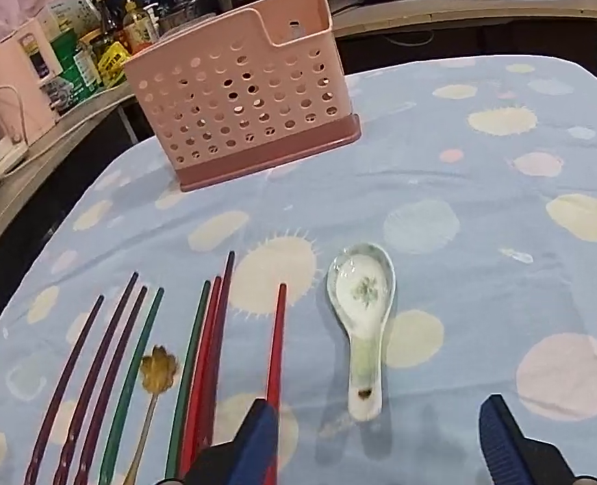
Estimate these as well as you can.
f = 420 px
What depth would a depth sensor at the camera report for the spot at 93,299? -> 331mm.
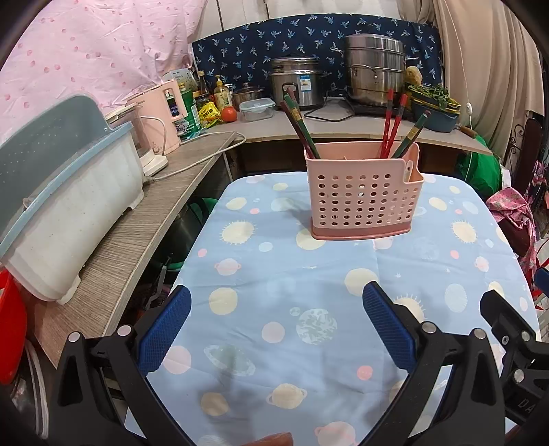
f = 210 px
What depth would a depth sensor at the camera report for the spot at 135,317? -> 479mm.
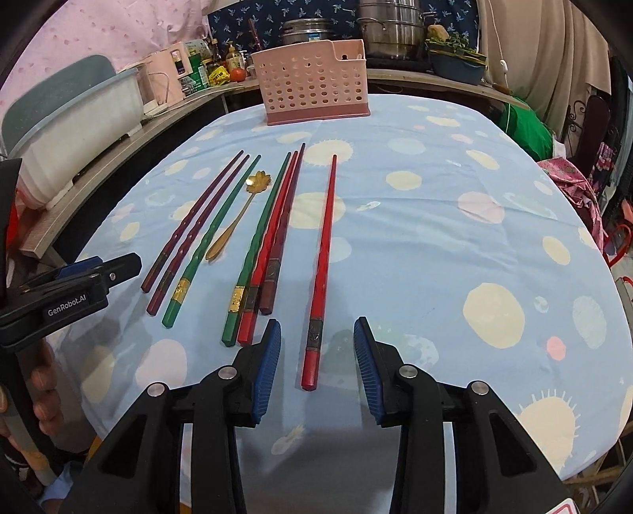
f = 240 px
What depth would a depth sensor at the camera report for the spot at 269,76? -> 313mm.
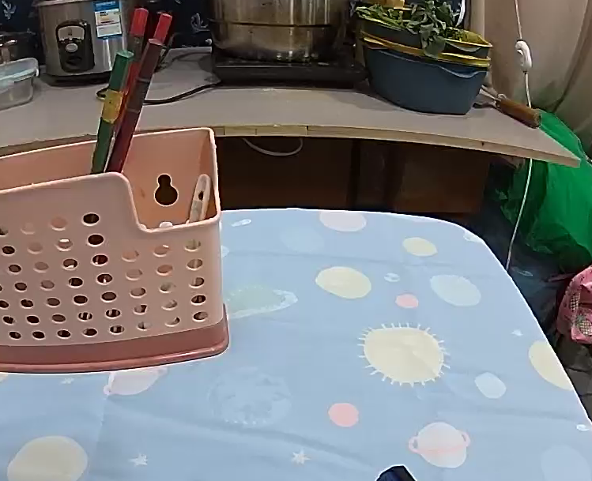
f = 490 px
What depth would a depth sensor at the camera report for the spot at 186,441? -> 269mm.
